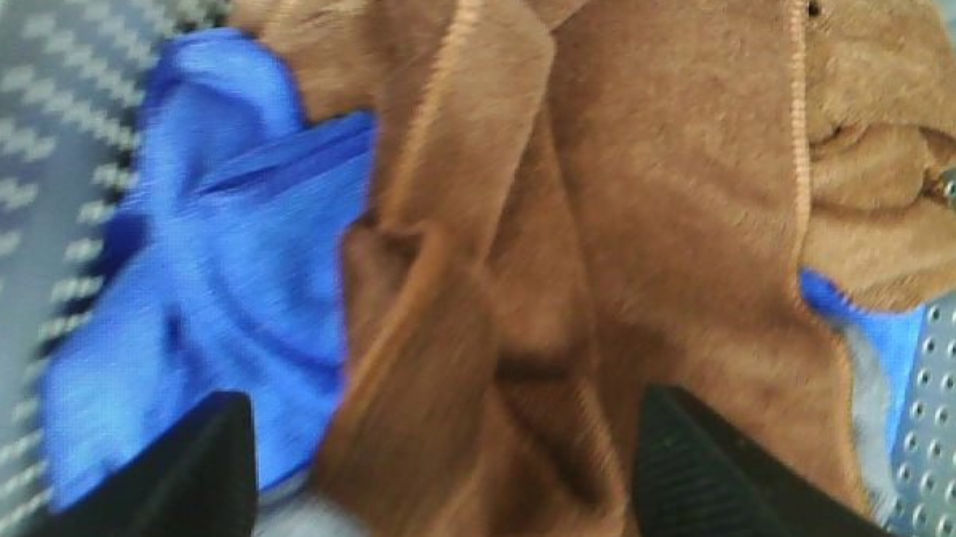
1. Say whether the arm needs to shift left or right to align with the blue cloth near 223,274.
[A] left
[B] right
[A]
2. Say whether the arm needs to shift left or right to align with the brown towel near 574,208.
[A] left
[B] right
[B]
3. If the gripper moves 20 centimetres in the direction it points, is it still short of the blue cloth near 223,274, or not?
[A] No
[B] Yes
[A]
